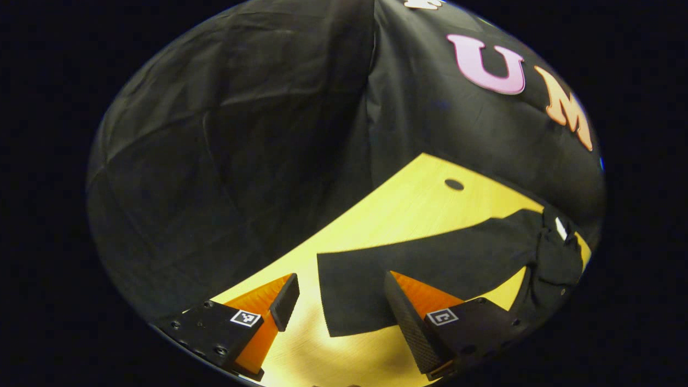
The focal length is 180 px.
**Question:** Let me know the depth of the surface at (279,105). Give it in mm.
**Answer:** 389mm from the camera.

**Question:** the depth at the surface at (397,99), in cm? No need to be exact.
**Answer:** Roughly 62cm.

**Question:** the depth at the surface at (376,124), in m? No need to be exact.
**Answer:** 0.73m.

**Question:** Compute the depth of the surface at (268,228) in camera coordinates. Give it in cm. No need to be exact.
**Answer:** About 51cm.

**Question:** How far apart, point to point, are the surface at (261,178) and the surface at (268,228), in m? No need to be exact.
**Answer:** The distance is about 0.19m.

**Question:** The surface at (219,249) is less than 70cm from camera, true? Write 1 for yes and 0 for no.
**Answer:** 1

